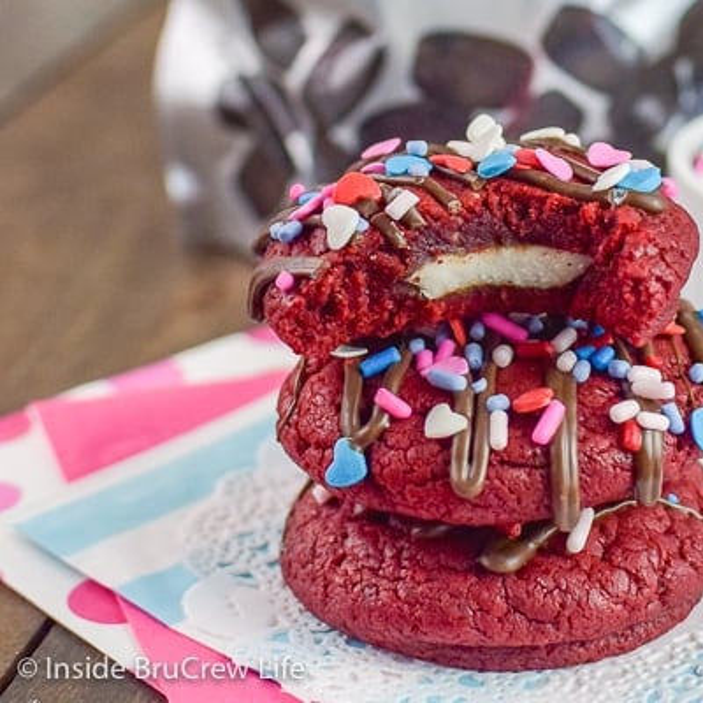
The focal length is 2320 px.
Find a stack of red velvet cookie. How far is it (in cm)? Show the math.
Position in the image: (498, 401)
Edge pixels: (450, 143), (550, 665)
Size in pixels = sqrt((550 - 450)^2 + (665 - 143)^2) = 531 px
Actual size ≈ 7.5 cm
Depth = focal length * actual size / size in pixels = 2320 * 7.5 / 531 = 32.8 cm
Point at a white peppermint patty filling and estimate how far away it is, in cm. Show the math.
Position in the image: (500, 269)
Edge pixels: (408, 278), (591, 260)
Size in pixels = sqrt((591 - 408)^2 + (278 - 260)^2) = 184 px
Actual size ≈ 2.6 cm
Depth = focal length * actual size / size in pixels = 2320 * 2.6 / 184 = 32.8 cm
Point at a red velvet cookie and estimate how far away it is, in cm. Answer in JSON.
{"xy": [517, 398], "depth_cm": 32.4}
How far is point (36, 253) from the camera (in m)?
0.478
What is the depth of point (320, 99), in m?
0.469
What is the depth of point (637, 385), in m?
0.328
